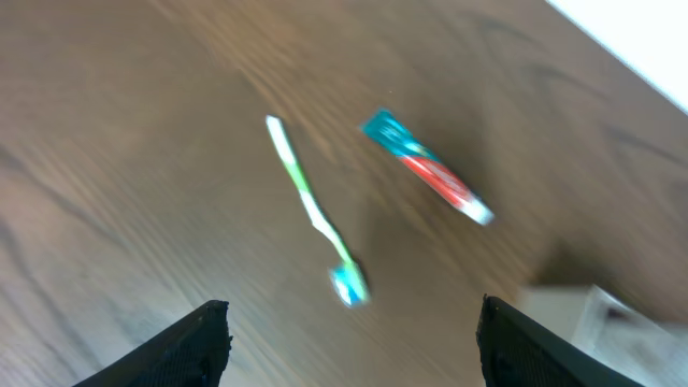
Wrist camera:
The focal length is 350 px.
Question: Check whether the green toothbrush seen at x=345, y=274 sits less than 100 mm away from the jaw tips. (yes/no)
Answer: No.

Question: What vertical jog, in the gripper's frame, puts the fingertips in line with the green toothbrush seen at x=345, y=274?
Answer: Down: 129 mm.

